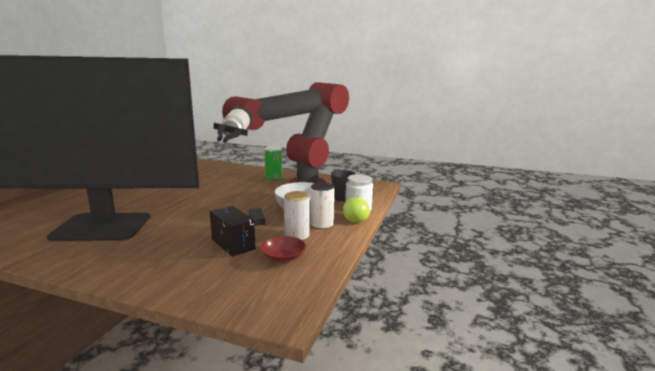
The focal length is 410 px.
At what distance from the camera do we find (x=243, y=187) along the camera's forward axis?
4.903ft

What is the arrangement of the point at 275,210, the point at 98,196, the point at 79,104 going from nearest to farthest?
the point at 79,104 → the point at 98,196 → the point at 275,210

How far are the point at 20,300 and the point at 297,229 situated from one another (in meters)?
0.999

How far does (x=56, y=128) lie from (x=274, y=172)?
71.6cm

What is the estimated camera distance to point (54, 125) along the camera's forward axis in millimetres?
1048

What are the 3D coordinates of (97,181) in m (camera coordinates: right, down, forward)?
(-0.620, -0.011, 1.101)

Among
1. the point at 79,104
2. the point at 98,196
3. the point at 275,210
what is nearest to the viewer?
the point at 79,104

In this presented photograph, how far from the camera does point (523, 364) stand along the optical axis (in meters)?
1.560

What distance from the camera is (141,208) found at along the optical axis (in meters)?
1.286

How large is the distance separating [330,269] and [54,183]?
30.67 inches

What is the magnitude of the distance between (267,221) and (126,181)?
39.7 centimetres

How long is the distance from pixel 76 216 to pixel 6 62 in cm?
44.0

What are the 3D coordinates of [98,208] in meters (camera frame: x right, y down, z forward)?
(-0.637, 0.063, 1.136)

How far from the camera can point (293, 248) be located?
1.031 m

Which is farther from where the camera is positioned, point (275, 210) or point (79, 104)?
point (275, 210)

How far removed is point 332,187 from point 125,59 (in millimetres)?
617

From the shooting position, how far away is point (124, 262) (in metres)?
0.966

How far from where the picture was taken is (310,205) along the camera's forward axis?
3.812ft

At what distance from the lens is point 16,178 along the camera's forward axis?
108.7 centimetres

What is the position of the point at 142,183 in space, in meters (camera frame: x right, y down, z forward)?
(-0.504, -0.007, 1.109)

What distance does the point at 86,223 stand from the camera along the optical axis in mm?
1146
